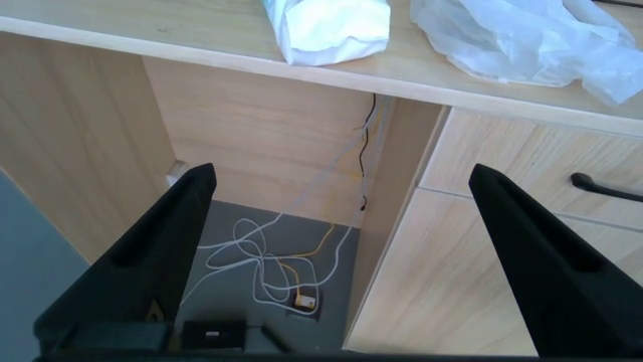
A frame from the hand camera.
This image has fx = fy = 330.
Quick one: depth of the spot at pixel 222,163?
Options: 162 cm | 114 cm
114 cm
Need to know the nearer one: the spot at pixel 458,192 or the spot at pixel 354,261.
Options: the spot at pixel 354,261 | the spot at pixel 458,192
the spot at pixel 458,192
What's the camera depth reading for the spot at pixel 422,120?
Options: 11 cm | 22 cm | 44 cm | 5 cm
44 cm
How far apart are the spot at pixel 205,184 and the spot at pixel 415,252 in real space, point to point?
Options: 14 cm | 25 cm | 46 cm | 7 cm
46 cm
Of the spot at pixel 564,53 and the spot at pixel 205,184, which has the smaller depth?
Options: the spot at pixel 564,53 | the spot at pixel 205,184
the spot at pixel 205,184
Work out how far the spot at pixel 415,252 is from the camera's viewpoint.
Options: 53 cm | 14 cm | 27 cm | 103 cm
53 cm
